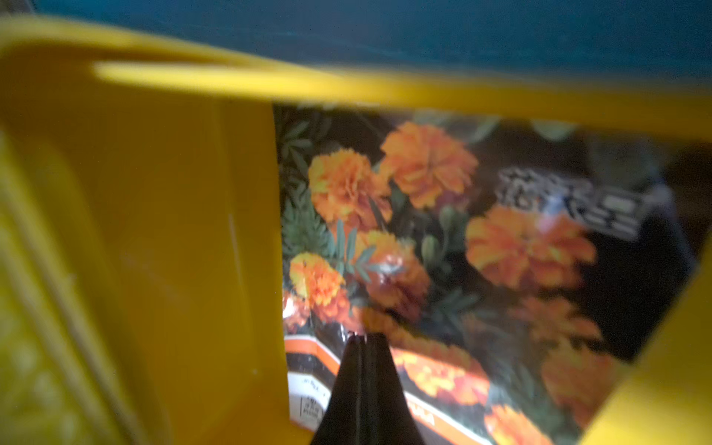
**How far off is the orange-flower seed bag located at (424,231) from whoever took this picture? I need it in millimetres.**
84 millimeters

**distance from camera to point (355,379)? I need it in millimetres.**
70 millimeters

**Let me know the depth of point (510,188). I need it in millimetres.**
67 millimeters

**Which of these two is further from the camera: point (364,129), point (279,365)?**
point (279,365)

